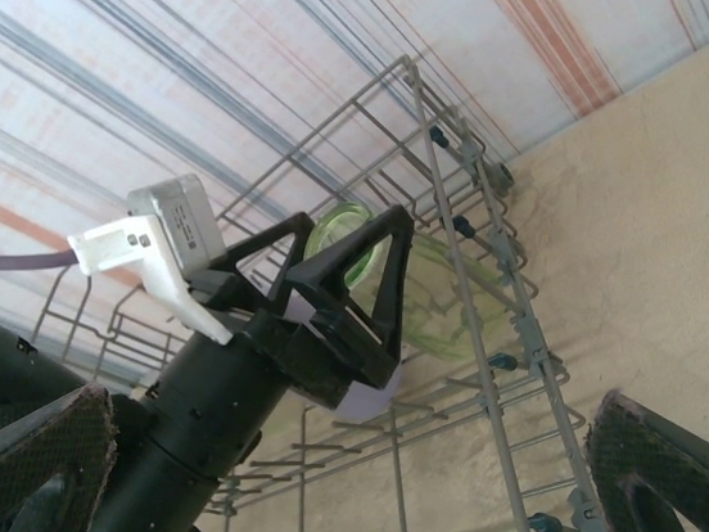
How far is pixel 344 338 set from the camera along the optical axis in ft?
0.723

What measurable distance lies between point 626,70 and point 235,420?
452mm

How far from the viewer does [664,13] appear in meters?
0.417

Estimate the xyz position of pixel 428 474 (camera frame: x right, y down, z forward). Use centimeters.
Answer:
(5.9, 16.6, 40.9)

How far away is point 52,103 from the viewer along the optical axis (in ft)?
1.639

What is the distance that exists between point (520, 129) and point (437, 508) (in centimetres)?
36.0

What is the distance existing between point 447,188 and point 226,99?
245 millimetres

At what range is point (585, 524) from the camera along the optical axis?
0.803 ft

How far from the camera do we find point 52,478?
3.25 inches

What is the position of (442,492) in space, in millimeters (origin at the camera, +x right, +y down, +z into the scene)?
(67, 173, 394)

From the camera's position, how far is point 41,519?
8.1cm

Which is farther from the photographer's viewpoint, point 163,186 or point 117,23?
point 117,23

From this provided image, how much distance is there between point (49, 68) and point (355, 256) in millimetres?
418

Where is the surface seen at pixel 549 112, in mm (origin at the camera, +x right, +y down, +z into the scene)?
(192, -151, 495)

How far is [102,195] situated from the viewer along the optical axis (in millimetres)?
601

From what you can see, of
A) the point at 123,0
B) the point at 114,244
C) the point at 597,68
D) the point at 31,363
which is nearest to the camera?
the point at 31,363

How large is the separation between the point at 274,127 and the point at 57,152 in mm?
250

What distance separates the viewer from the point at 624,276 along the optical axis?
14.64 inches

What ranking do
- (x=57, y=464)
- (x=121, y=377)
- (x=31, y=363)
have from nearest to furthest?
(x=57, y=464)
(x=31, y=363)
(x=121, y=377)

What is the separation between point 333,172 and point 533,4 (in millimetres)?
256

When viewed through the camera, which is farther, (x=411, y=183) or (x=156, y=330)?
(x=156, y=330)

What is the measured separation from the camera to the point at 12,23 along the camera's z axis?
17.11 inches

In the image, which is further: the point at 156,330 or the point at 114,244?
the point at 156,330
